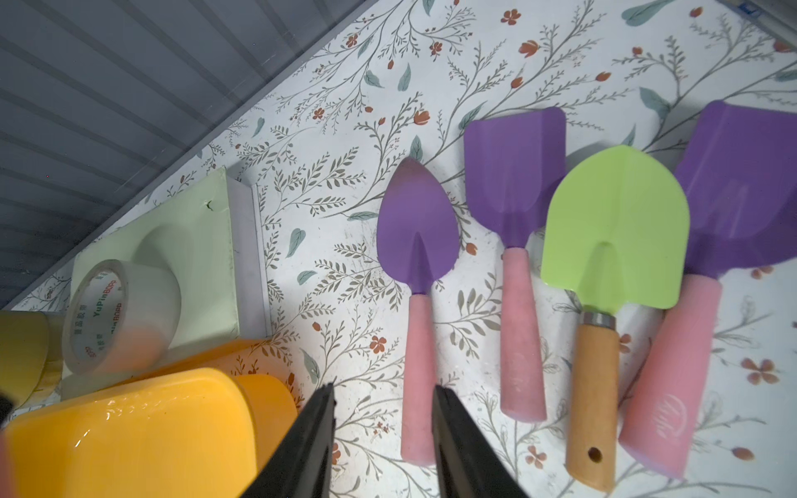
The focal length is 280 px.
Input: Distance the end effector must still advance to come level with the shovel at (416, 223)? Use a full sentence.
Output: Only counting the approach direction, the shovel at (416, 223) is forward of the fingertip plane by 16cm.
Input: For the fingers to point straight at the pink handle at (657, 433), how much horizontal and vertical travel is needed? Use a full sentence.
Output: The alignment correction needed for the pink handle at (657, 433) in the end effector's frame is 14cm to the right and 6cm down.
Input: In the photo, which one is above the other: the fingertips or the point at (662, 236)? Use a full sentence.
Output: The point at (662, 236) appears above the fingertips in the photo.
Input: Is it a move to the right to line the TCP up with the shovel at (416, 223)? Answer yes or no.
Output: Yes
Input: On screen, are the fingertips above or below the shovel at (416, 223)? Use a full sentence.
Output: The fingertips appear below the shovel at (416, 223) in the frame.
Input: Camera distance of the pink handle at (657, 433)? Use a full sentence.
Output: The camera is separated from the pink handle at (657, 433) by 14cm.
